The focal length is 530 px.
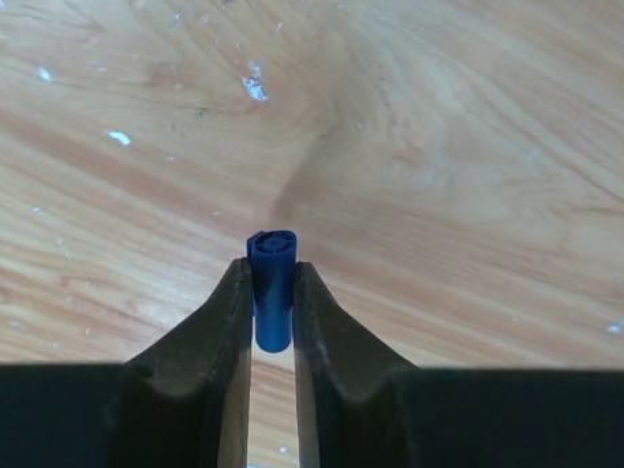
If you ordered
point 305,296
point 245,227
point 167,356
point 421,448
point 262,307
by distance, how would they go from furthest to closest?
1. point 245,227
2. point 262,307
3. point 305,296
4. point 167,356
5. point 421,448

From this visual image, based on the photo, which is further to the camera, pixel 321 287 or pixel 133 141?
pixel 133 141

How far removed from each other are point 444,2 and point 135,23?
80 millimetres

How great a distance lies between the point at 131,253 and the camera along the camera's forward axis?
17.7 cm

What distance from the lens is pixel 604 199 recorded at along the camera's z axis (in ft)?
0.564

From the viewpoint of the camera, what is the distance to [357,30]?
137mm

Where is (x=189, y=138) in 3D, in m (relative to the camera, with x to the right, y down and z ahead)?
(-0.036, -0.028, 0.153)

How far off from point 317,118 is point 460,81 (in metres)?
0.041

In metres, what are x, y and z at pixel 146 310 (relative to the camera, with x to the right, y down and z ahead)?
(-0.061, 0.028, 0.193)

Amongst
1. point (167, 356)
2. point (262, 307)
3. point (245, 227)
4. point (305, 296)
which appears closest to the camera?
point (167, 356)

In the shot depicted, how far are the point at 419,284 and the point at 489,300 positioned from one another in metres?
0.027

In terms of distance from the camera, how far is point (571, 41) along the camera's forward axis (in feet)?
0.463

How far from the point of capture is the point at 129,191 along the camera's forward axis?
16.3cm

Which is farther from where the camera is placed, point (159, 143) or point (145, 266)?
point (145, 266)

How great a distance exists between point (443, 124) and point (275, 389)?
0.128 m

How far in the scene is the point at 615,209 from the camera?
174 mm

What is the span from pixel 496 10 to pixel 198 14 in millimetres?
76

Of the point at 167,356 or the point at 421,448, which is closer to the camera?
the point at 421,448

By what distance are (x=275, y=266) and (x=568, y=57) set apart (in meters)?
0.097

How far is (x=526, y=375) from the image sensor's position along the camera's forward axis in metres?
0.035

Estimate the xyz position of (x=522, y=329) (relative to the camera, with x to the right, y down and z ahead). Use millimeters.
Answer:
(78, 36, 206)

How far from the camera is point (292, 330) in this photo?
0.506 ft

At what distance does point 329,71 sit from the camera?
0.468 feet
